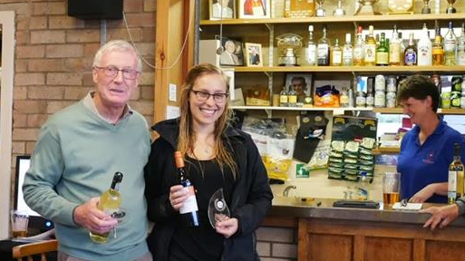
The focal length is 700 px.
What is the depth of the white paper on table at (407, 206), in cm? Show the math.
Endpoints: (393, 205), (422, 207)
Real size ≈ 14.0 cm
Size in pixels = √((422 - 393)² + (207 - 205)²) = 29 px
Distance from the camera = focal length · real size / size in pixels = 700 · 14.0 / 29 = 337.9 cm
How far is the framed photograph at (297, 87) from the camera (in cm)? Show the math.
Endpoints: (298, 73), (298, 103)
Real size ≈ 24.3 cm
Size in pixels = 103 - 73 = 30 px
Distance from the camera = focal length · real size / size in pixels = 700 · 24.3 / 30 = 567.0 cm
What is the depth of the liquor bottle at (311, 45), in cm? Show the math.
Endpoints: (311, 24), (310, 65)
Real size ≈ 32.8 cm
Size in pixels = √((311 - 310)² + (65 - 24)²) = 41 px
Distance from the camera = focal length · real size / size in pixels = 700 · 32.8 / 41 = 560.0 cm
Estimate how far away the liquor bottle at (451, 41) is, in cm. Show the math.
Endpoints: (450, 21), (450, 65)
Real size ≈ 33.6 cm
Size in pixels = 65 - 21 = 44 px
Distance from the camera = focal length · real size / size in pixels = 700 · 33.6 / 44 = 534.5 cm
